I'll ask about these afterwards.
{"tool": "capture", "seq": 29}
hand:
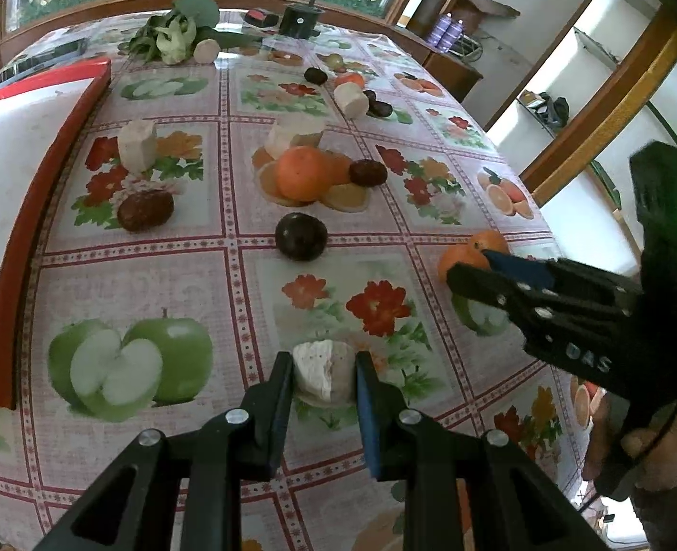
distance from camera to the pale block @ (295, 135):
0.173 m
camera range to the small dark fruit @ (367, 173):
0.205 m
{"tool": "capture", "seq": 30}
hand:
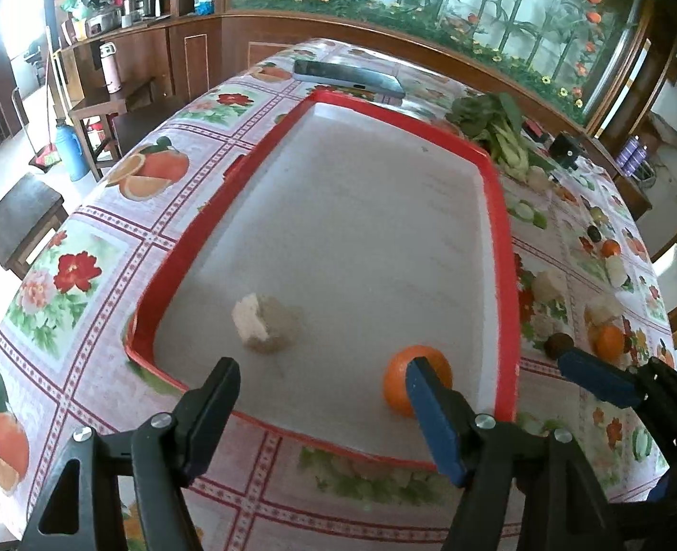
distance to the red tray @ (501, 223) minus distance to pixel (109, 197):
0.044 m
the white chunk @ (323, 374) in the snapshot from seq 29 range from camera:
0.100 m
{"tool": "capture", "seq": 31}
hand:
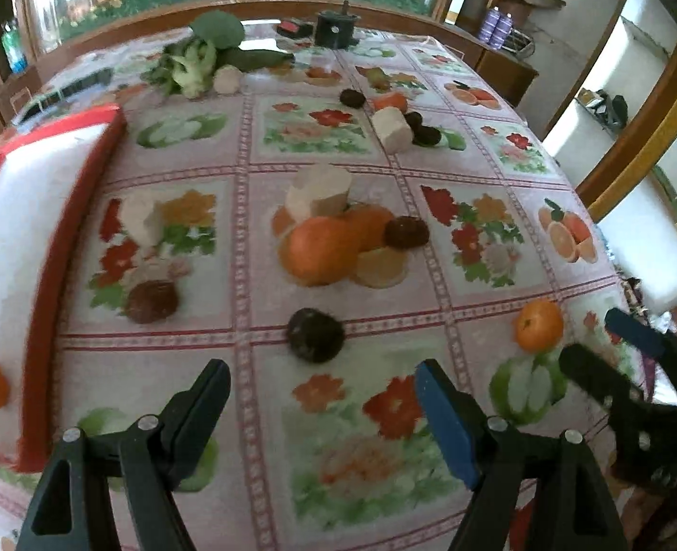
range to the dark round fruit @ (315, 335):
0.130 m
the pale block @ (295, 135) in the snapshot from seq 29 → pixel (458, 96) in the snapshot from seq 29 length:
1.640 m
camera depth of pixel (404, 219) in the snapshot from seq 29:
0.213 m
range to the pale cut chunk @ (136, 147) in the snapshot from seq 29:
0.129 m
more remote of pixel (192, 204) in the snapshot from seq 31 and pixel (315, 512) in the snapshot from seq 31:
pixel (192, 204) in the snapshot from seq 31
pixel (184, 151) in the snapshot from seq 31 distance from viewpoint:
0.193 m
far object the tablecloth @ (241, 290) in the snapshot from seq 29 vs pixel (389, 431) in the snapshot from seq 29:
the tablecloth @ (241, 290) in the snapshot from seq 29
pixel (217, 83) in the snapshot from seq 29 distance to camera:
0.219 m
